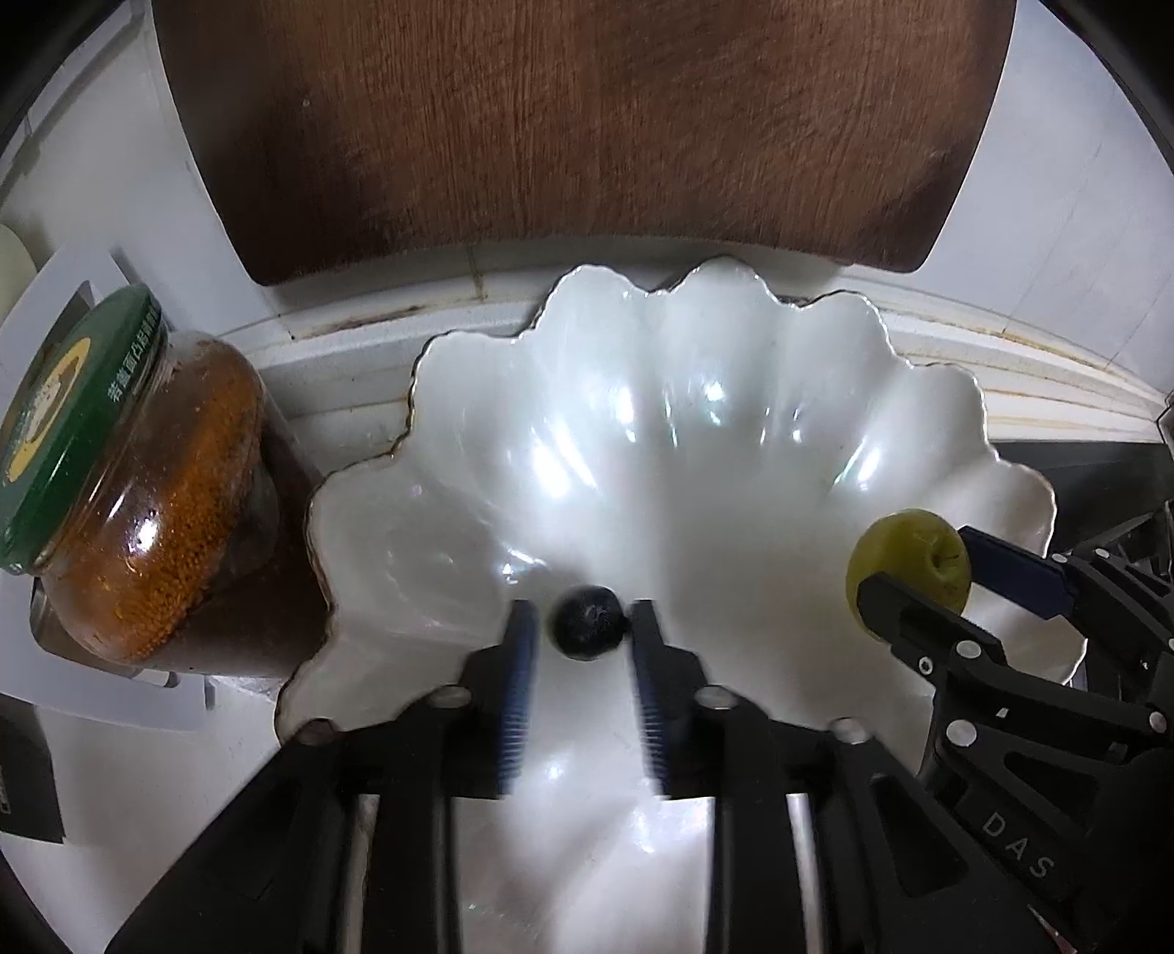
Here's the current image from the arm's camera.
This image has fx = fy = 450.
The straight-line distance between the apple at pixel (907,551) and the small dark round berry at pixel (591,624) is 10.3 centimetres.
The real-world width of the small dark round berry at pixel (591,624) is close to 2.1 centimetres.
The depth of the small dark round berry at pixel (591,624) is 11.6 centimetres.
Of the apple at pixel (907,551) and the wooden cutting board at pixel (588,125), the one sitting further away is the apple.
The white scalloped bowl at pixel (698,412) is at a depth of 18.9 centimetres.
